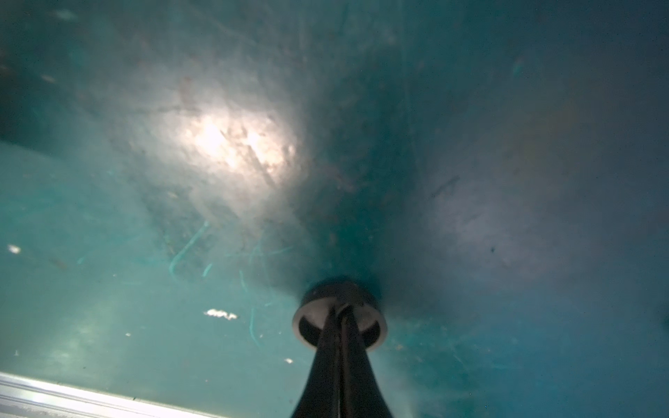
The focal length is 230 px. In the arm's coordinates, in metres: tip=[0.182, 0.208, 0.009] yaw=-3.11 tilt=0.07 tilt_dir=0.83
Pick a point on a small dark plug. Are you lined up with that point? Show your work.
Small dark plug: pixel (315, 314)
Going straight down, the gripper lands at: (335, 319)
Gap right in the image ≈ -0.008 m
Gap up in the image ≈ 0.008 m
Image right, in the arm's axes = (cos(yaw), sin(yaw)) = (cos(-3.11), sin(-3.11)) = (-1.000, -0.032)
Image up, in the arm's axes = (-sin(yaw), cos(yaw)) = (0.032, -1.000)
Move = gap right × image right + gap up × image up = -0.008 × (-1.000, -0.032) + 0.008 × (0.032, -1.000) = (0.008, -0.008) m
New position = tip + move = (0.182, 0.208) + (0.008, -0.008) = (0.190, 0.200) m
Distance to move = √(0.008² + (-0.008)²) = 0.011 m
Lined up (within 0.02 m)? 0.011 < 0.02, so yes
